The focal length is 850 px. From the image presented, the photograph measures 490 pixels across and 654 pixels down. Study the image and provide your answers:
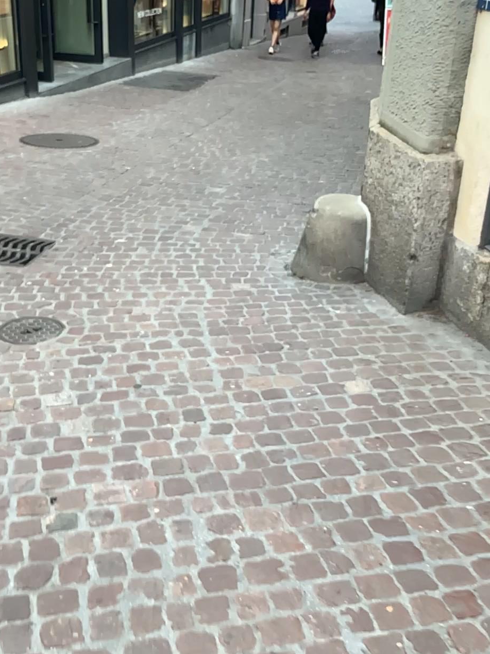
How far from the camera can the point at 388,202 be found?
4.05 meters

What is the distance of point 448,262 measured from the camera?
384cm

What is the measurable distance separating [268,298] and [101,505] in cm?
181

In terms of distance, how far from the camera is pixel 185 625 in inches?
80.9

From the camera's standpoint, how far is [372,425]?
9.78 ft

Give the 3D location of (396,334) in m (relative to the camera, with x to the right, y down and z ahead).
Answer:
(0.65, 0.03, 3.72)

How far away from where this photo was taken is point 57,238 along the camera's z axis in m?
4.91

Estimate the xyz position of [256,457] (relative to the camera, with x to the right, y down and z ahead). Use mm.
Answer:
(38, 421, 2777)

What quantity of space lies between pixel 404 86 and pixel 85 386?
6.49 ft

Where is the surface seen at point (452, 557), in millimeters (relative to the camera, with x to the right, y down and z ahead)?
(547, 610, 2323)

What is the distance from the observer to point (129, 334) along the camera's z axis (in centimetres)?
366

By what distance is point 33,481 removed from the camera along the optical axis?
260cm

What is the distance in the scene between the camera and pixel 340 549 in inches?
92.3

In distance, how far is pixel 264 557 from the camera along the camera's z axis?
2303 millimetres
